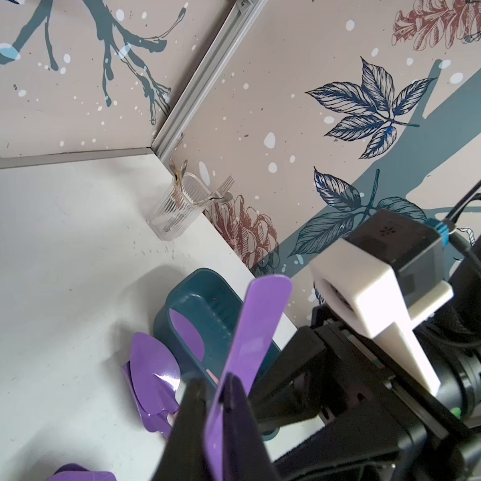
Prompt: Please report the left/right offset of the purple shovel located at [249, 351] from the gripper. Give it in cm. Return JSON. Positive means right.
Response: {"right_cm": 1.2}

